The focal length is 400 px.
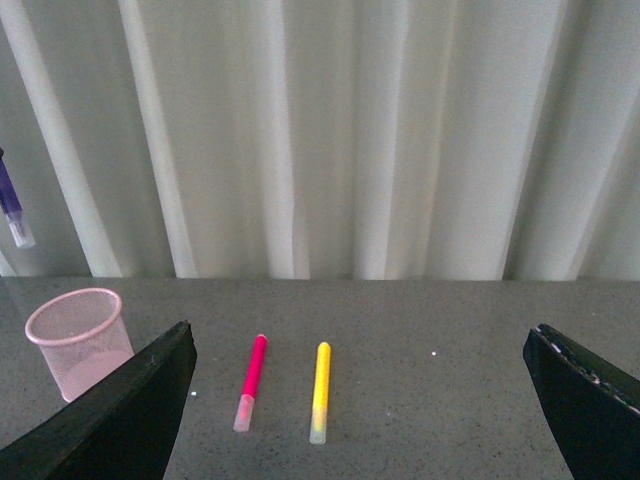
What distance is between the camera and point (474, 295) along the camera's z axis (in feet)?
2.010

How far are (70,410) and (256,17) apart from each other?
0.524 metres

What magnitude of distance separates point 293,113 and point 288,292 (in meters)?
0.265

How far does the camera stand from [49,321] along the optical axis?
0.423 metres

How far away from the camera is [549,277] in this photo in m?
0.650

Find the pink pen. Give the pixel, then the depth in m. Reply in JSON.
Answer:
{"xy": [251, 380], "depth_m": 0.452}

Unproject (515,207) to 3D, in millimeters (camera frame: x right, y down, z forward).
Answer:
(283, -47, 581)

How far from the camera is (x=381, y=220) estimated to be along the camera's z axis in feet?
1.982

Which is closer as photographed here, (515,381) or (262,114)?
(515,381)

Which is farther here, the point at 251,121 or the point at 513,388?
the point at 251,121

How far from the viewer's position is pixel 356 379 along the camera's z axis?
0.464 m

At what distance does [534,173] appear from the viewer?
1.940 feet

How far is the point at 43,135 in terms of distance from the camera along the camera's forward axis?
541 mm

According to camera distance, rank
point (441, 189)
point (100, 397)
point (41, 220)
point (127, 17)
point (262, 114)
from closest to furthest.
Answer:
point (100, 397)
point (127, 17)
point (262, 114)
point (441, 189)
point (41, 220)

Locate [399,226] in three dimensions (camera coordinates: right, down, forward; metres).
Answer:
(0.123, -0.020, 0.619)

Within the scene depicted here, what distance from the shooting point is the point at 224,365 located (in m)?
0.486

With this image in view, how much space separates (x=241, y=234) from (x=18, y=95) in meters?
0.366

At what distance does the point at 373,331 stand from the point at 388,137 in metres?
0.262
